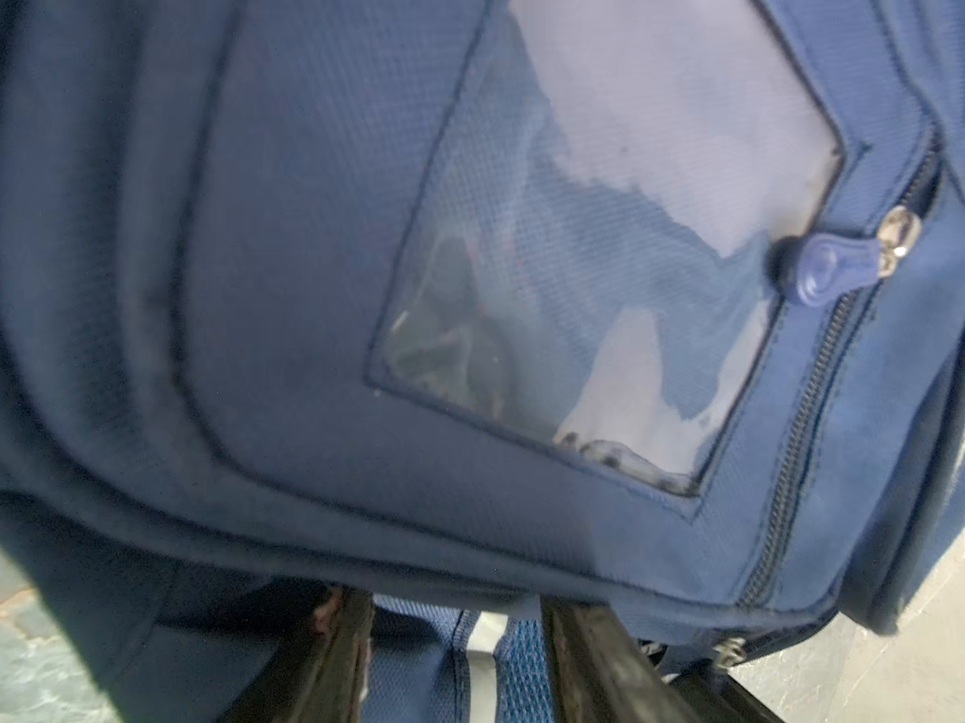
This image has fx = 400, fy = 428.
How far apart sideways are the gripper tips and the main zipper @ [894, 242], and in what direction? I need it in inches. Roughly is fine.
5 in right
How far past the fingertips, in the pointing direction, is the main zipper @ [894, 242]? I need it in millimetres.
~59 mm
